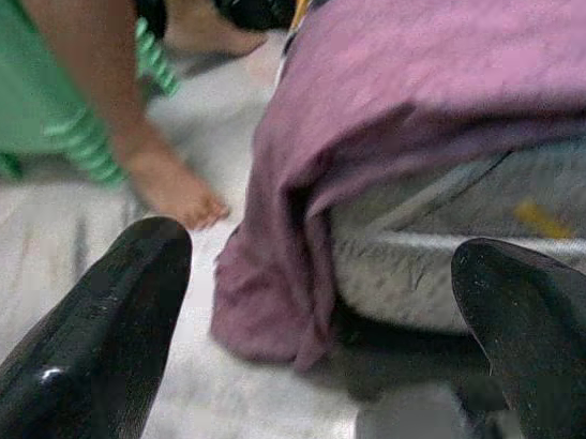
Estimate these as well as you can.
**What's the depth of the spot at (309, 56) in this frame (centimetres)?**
22.3 centimetres

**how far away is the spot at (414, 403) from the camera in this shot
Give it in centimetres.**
23.0 centimetres

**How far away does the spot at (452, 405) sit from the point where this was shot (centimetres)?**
22.3 centimetres

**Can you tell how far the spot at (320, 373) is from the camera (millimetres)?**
569 millimetres

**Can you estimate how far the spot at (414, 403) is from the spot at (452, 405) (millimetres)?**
20 millimetres

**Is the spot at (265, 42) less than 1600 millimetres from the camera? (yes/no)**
Yes

